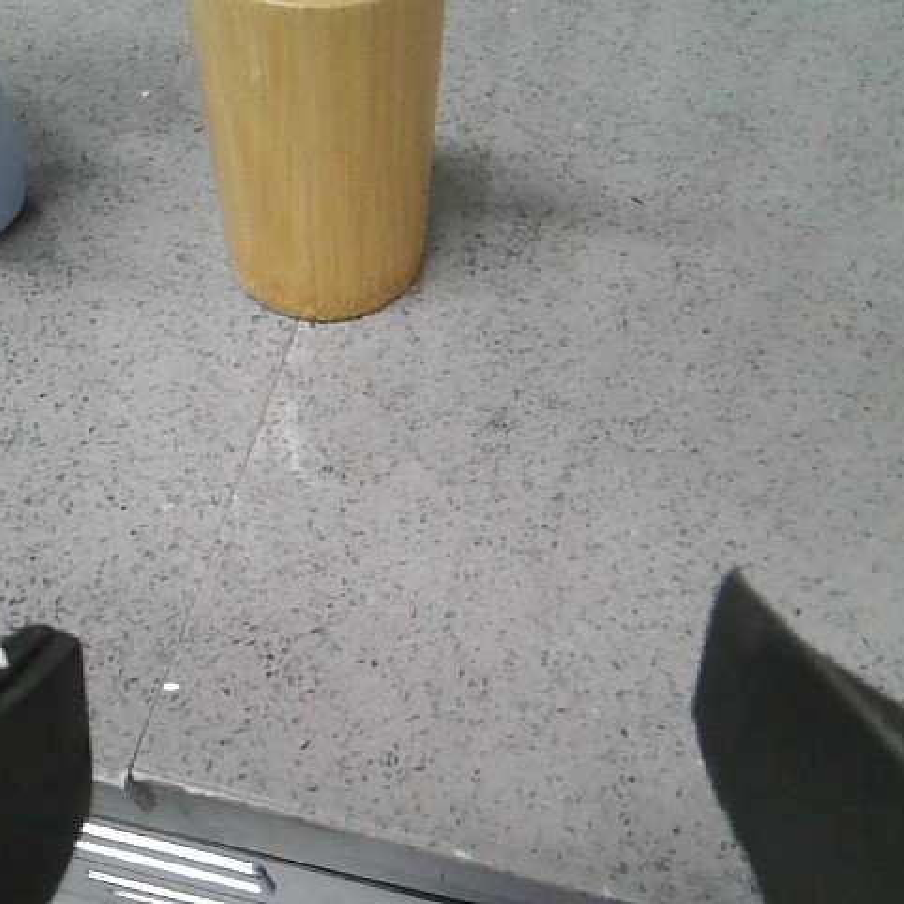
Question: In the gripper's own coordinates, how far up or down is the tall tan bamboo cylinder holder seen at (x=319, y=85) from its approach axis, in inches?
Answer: 2.7 in up

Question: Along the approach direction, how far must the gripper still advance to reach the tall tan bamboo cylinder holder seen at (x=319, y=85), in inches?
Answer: 7.7 in

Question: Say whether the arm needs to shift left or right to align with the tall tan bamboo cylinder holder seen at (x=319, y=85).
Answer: left

